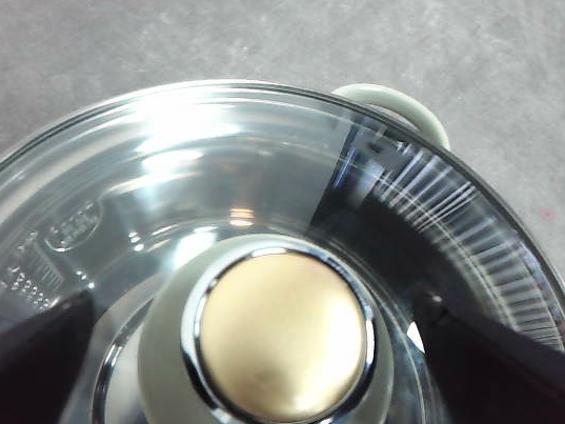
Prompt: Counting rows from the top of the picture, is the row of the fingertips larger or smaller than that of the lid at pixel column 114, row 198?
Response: larger

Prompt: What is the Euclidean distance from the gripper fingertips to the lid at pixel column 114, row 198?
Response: 3.8 inches

